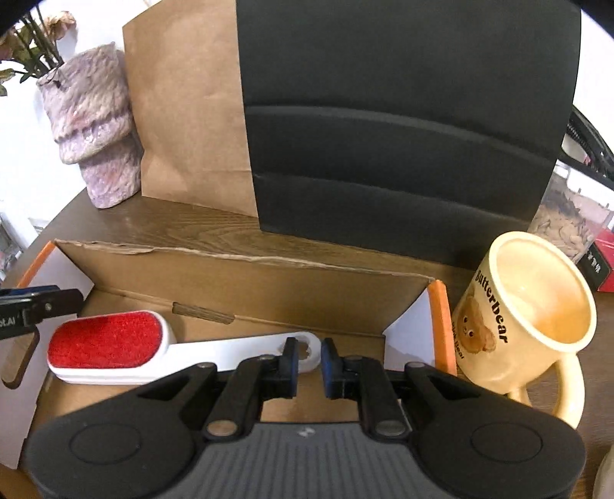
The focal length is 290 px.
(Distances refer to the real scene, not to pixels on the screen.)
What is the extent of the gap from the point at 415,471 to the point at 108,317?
0.752 ft

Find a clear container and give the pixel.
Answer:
(568, 226)

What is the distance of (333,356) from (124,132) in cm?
39.1

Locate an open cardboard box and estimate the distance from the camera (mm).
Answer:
[268, 291], 187 mm

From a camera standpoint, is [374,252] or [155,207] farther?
[155,207]

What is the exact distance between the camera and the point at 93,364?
0.160m

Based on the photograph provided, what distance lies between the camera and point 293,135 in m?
0.208

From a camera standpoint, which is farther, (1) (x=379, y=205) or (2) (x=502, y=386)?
(1) (x=379, y=205)

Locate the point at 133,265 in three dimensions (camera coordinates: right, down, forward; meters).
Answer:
(-0.142, -0.009, 0.202)

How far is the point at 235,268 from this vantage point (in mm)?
178

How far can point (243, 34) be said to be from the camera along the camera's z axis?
5.96 inches

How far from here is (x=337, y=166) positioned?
21.6 cm

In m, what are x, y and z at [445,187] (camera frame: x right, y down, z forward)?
(0.108, -0.070, 0.197)

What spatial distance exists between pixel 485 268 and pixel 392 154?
0.108 meters

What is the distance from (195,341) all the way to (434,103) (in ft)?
0.805

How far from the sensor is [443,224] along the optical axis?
22.1cm

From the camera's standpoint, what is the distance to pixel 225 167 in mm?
274

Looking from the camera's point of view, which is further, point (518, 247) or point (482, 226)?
point (482, 226)

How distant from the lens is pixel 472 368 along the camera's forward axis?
0.164 m
